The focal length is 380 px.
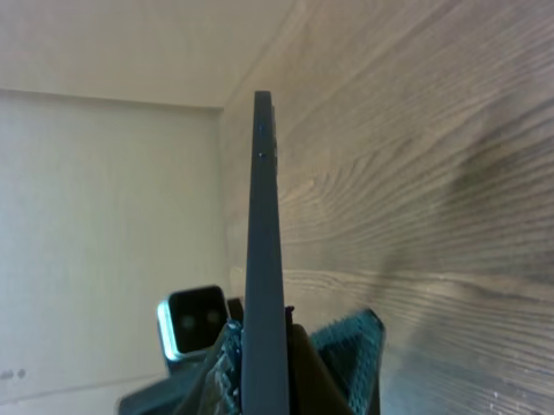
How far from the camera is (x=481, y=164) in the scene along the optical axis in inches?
10.60

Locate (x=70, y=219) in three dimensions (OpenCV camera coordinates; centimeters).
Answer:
(-44.9, 2.6, 81.1)

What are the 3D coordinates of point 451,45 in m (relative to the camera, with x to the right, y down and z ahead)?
(0.136, -0.126, 0.289)

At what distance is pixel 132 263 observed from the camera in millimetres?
853

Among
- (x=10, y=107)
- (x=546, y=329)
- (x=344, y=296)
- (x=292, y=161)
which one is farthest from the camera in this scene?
(x=10, y=107)

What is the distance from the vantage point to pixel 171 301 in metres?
0.248

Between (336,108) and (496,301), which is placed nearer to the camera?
(496,301)

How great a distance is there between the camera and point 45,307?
2.538 ft

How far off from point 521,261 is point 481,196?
0.169 ft

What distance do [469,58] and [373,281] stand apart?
225mm

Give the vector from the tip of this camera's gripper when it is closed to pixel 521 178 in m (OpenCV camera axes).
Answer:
(0.160, -0.054, 0.148)

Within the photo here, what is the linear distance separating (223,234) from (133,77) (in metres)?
0.419

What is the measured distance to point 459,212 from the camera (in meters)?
0.289

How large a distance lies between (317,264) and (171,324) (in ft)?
0.929

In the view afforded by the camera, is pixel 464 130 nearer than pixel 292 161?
Yes

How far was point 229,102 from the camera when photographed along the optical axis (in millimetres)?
854

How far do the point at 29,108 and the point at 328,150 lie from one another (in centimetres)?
69.8

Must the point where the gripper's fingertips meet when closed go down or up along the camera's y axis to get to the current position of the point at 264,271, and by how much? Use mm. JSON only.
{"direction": "up", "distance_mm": 20}

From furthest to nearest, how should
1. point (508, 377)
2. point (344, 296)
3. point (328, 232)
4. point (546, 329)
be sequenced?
point (328, 232), point (344, 296), point (508, 377), point (546, 329)

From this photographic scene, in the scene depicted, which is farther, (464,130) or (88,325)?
(88,325)

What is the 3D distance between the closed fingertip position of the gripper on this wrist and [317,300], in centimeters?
42.0

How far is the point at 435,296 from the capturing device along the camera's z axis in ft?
1.029

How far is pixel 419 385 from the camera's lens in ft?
1.098

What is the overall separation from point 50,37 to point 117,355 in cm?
63.8

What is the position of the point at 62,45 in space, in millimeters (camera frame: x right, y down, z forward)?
(-347, -263, 600)

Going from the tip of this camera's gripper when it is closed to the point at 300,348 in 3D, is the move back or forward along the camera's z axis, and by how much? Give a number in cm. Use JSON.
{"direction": "back", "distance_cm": 1.8}

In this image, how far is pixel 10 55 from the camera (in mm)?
617
